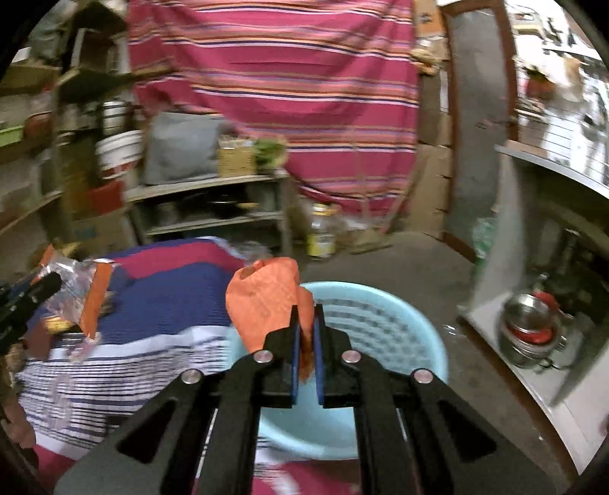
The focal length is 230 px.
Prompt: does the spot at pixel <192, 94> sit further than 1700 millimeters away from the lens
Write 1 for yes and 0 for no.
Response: 0

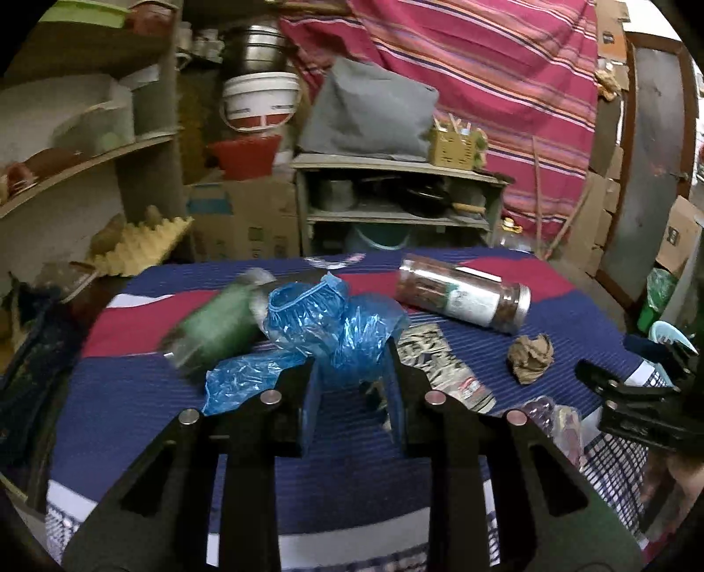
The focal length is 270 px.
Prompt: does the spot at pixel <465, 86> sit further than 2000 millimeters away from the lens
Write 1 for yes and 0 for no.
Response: 0

